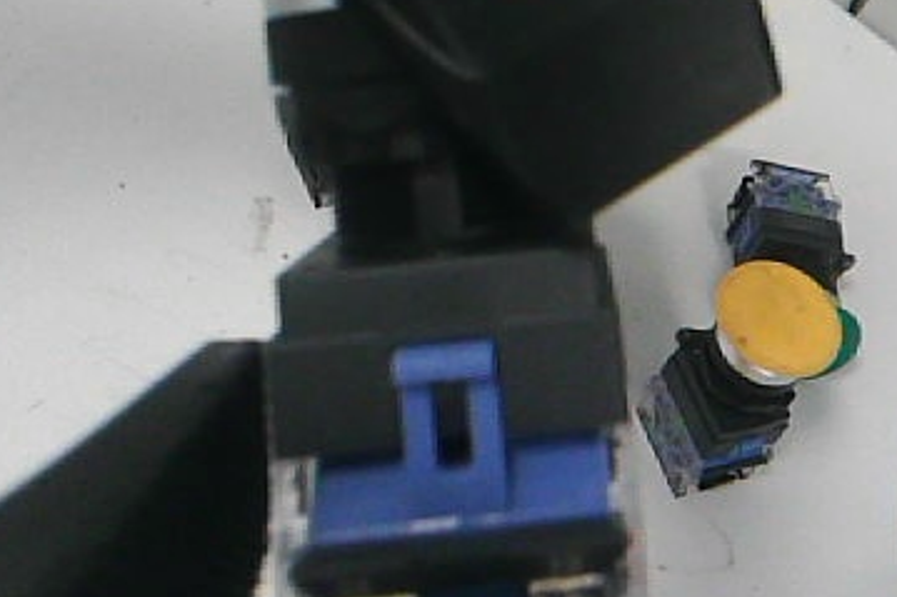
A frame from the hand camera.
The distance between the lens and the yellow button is fourteen inches.
